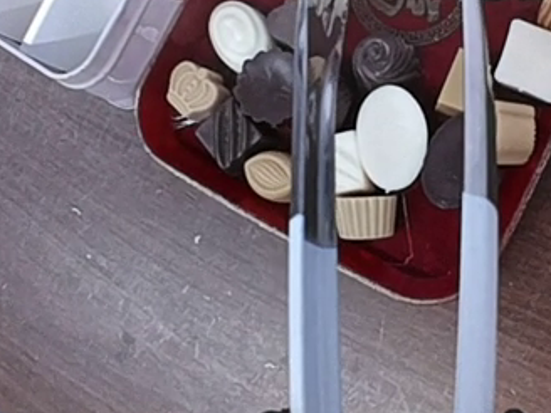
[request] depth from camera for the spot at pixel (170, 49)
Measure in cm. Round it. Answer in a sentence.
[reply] The spot at pixel (170, 49) lies at roughly 25 cm from the camera.
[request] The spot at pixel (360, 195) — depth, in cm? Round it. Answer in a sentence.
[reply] The spot at pixel (360, 195) is at a depth of 22 cm.
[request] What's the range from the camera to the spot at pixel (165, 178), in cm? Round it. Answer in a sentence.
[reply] The spot at pixel (165, 178) lies at roughly 26 cm from the camera.
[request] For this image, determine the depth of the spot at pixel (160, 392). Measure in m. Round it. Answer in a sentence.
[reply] Seen from the camera, the spot at pixel (160, 392) lies at a depth of 0.26 m.
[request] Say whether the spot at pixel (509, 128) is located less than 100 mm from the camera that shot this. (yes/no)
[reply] no
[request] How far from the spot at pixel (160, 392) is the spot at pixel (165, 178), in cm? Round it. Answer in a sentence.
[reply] The straight-line distance between the spot at pixel (165, 178) and the spot at pixel (160, 392) is 10 cm.
